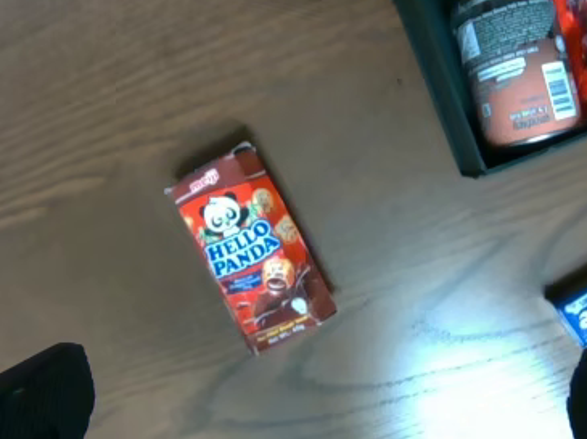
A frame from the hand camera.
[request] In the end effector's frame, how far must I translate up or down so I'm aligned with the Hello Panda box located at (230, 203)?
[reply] down 4.3 in
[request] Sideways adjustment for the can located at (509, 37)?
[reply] right 4.7 in
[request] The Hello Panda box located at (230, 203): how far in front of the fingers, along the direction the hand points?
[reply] 10.6 in
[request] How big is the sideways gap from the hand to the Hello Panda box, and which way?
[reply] left 2.7 in
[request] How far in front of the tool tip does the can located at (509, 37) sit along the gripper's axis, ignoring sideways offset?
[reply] 10.7 in
